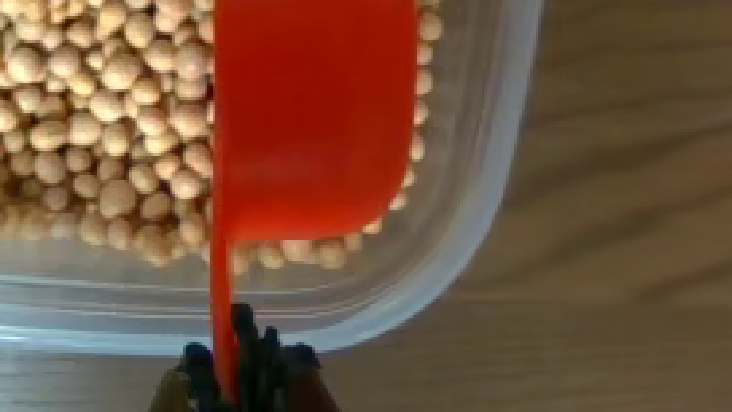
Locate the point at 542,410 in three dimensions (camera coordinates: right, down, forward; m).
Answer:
(0.051, 0.061, 0.283)

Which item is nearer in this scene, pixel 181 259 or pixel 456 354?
pixel 181 259

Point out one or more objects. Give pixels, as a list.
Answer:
- orange-red scoop [308, 41]

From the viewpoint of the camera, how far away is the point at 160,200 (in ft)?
0.57

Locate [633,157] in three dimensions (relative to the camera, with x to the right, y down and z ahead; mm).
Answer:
(76, -15, 269)

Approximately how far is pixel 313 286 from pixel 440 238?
2.6 centimetres

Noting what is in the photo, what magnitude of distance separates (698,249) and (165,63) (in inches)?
7.28

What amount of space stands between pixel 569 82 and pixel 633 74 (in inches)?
0.79

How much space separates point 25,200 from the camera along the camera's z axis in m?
0.17

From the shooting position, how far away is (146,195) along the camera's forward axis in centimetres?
17.5

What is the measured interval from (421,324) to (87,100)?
128 millimetres

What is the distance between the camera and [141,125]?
170 mm

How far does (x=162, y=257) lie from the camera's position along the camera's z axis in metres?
0.17

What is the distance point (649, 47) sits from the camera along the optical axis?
10.25 inches

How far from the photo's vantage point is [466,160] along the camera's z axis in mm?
174

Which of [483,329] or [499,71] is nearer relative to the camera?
[499,71]

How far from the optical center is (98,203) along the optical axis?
0.568ft
